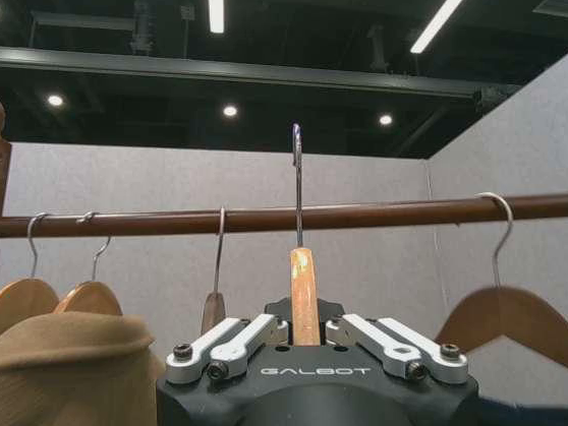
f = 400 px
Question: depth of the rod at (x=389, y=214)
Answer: around 0.4 meters

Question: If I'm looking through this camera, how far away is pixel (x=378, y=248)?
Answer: around 2.2 meters

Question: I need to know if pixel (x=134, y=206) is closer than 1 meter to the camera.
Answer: no

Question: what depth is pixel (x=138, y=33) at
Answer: around 3.9 meters

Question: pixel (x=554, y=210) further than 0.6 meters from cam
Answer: no

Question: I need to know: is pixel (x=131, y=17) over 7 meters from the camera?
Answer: no

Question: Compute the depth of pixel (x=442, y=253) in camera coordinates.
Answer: around 2.2 meters

